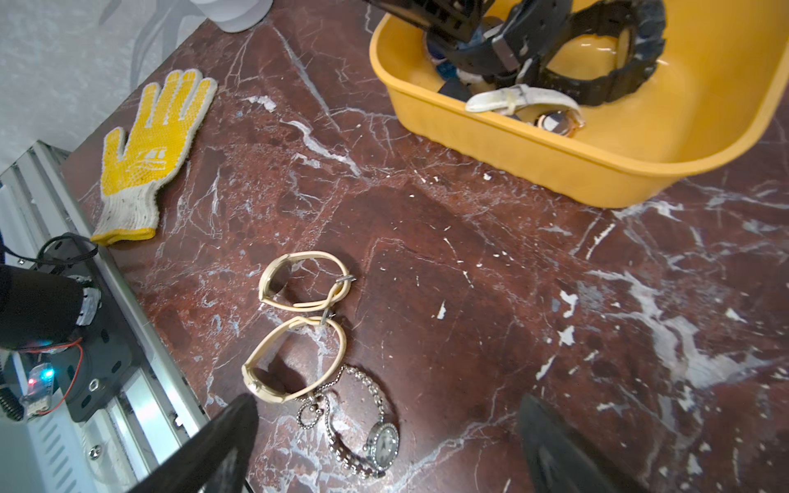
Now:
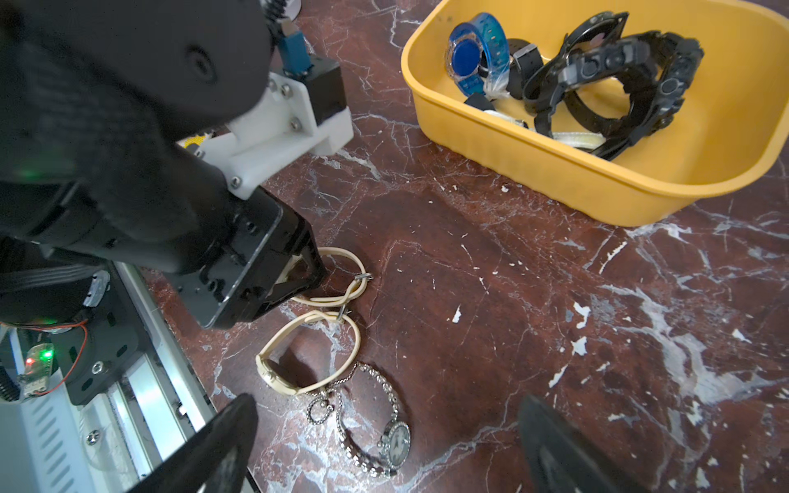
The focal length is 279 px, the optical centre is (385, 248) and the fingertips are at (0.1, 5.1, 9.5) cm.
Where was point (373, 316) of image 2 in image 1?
[358, 317]
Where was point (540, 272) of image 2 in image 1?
[525, 262]
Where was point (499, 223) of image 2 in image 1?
[482, 213]
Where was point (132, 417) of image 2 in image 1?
[131, 430]
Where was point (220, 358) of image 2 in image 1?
[211, 368]
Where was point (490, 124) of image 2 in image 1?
[462, 112]
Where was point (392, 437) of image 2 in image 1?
[378, 439]
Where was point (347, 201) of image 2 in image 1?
[327, 201]
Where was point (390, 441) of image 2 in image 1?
[376, 443]
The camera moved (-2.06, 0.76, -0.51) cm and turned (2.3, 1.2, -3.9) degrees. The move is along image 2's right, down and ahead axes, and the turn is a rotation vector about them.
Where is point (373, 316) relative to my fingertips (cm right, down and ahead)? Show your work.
In image 1: (358, 317)
Lens distortion: small
Corrected for the turn = (358, 317) rotated by (-2.3, -1.2, 3.9) degrees = (347, 327)
Parallax in x = 347 − 373 = -26 px
Pixels from centre = 347 − 385 = -38 px
Depth = (focal length × move right − pixels from centre × move ahead) / parallax = (279 × (-2.06) − (-38) × (-0.51)) / (-26) = (-574.74 − 19.38) / (-26) = -594.12 / (-26) = 22.9 cm
Right of the camera ≈ -1.0 cm
Down from the camera ≈ 5.2 cm
Offset = (right, down, depth) − fingertips = (-1.0, 5.2, 22.9) − (0.1, 5.1, 9.5) = (-1.1, 0.1, 13.4) cm
Between the fingers? no
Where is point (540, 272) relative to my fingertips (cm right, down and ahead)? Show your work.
In image 1: (525, 262)
Lens distortion: small
Corrected for the turn = (525, 262) rotated by (-2.3, -1.2, 3.9) degrees = (517, 282)
Parallax in x = 517 − 540 = -23 px
Pixels from centre = 517 − 385 = 132 px
Depth = (focal length × move right − pixels from centre × move ahead) / parallax = (279 × (-2.06) − 132 × (-0.51)) / (-23) = (-574.74 − (-67.32)) / (-23) = -507.42 / (-23) = 22.1 cm
Right of the camera = (x − centre x) × depth / focal length = (540 − 385) × 22.1 / 279 = 12.3 cm
Down from the camera = (y − centre y) × depth / focal length = (272 − 248) × 22.1 / 279 = 1.9 cm
Offset = (right, down, depth) − fingertips = (12.3, 1.9, 22.1) − (0.1, 5.1, 9.5) = (12.2, -3.2, 12.6) cm
Between the fingers? no
